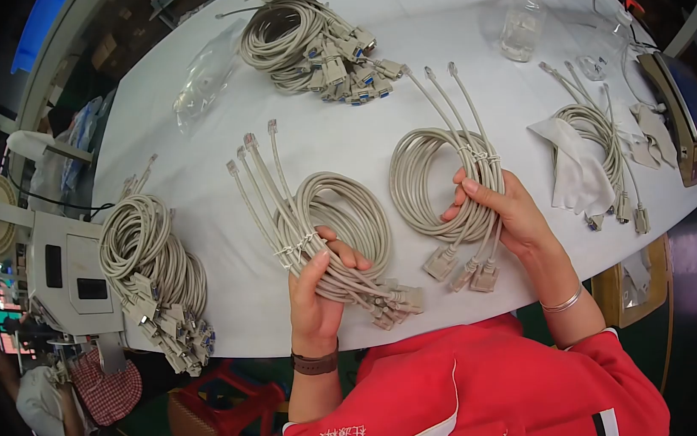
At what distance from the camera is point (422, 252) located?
0.34 meters

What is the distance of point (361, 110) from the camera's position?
0.41 meters

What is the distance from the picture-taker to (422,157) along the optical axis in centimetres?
33.9

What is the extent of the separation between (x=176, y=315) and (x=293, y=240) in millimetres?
267

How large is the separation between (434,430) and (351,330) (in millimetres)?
223

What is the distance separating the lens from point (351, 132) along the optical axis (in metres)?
0.41

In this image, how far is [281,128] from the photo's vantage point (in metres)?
0.45

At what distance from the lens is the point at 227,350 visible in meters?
0.41

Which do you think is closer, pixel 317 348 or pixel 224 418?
pixel 317 348

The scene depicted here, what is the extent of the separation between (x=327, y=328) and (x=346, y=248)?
0.10 metres

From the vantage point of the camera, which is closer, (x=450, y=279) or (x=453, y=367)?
(x=453, y=367)

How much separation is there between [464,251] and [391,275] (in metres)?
0.11

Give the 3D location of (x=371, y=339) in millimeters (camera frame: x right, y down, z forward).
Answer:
(31, 173, 345)

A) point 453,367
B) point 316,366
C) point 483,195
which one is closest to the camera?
point 453,367

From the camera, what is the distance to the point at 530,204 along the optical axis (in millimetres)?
233

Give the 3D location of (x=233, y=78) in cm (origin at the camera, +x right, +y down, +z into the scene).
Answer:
(-26.5, -31.3, 49.4)

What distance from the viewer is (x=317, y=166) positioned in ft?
1.39

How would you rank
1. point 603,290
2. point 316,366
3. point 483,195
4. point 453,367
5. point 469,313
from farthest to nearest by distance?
point 603,290 → point 469,313 → point 316,366 → point 483,195 → point 453,367

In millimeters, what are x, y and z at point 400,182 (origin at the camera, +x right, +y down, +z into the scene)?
(72, -50, 358)

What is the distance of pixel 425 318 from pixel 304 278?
0.19 metres

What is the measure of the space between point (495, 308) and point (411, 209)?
187mm

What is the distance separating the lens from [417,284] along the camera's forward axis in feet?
1.12

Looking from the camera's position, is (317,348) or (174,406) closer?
(317,348)
